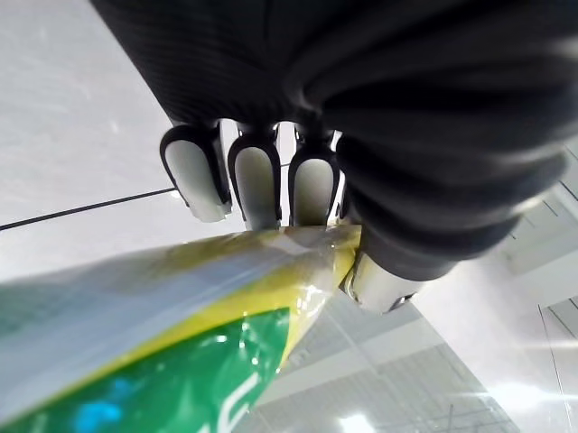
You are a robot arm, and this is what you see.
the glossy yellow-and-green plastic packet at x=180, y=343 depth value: 5.9 centimeters
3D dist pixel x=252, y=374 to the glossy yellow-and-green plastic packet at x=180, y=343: 2.3 centimeters
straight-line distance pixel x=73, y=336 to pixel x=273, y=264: 4.9 centimeters
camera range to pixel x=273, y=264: 8.5 centimeters
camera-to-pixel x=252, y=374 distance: 7.2 centimeters
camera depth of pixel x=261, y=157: 9.9 centimeters
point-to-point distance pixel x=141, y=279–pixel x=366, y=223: 5.9 centimeters
